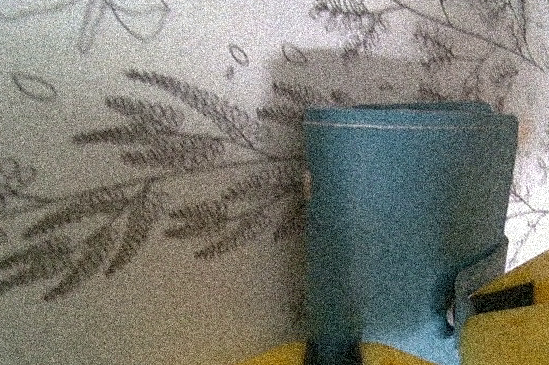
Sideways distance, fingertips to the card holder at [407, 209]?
1.6 cm right

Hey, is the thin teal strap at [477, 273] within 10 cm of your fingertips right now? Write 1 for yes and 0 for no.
1

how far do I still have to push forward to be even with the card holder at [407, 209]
1.2 cm

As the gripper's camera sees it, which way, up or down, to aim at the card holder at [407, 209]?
up

